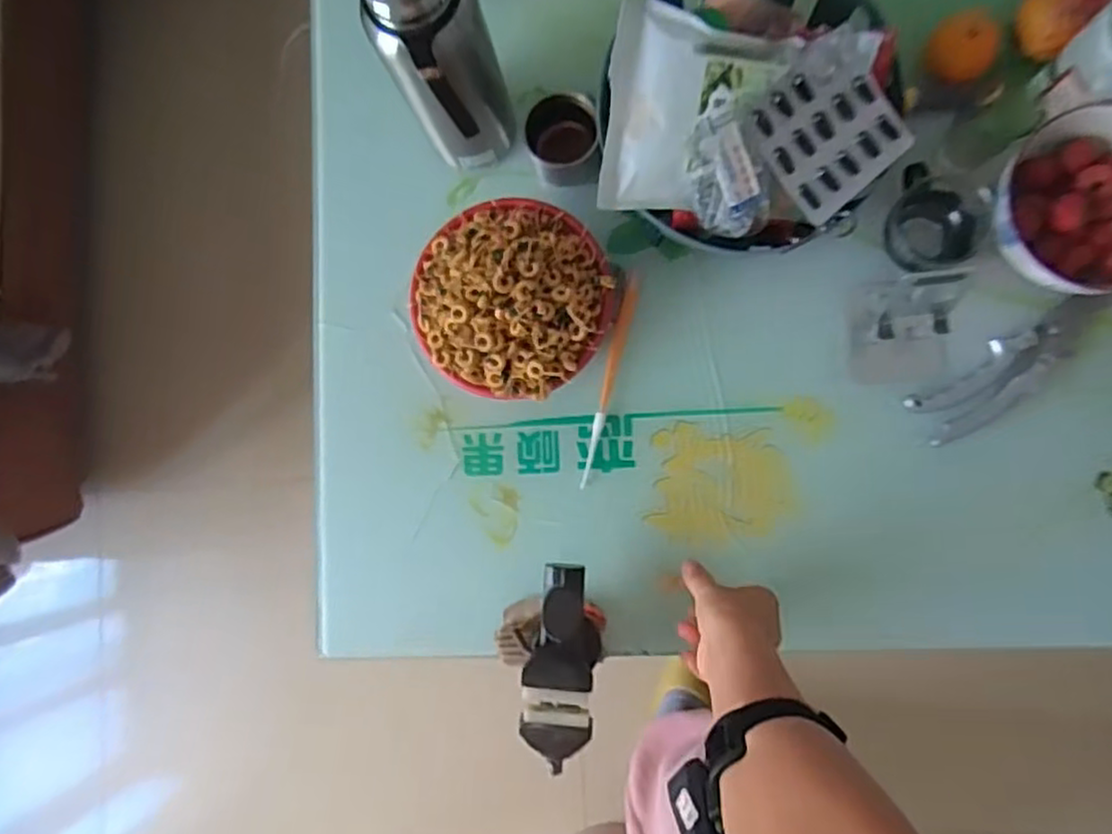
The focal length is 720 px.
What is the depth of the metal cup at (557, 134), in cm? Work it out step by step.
Edge pixels: (562, 92), (562, 187)
Real span ~ 8.9 cm
Apparent span = 187 - 92 = 95 px
Distance from the camera = focal length * real span / apparent span = 720 * 8.9 / 95 = 67.5 cm
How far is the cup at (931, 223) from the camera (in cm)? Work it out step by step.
Edge pixels: (954, 174), (918, 272)
Real span ~ 9.3 cm
Apparent span = sqrt((954 - 918)**2 + (272 - 174)**2) = 104 px
Distance from the camera = focal length * real span / apparent span = 720 * 9.3 / 104 = 64.4 cm
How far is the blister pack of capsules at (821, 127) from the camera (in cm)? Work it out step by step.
Edge pixels: (759, 156), (888, 40)
Real span ~ 13.9 cm
Apparent span = sqrt((888 - 759)**2 + (156 - 40)**2) = 173 px
Distance from the camera = focal length * real span / apparent span = 720 * 13.9 / 173 = 57.8 cm
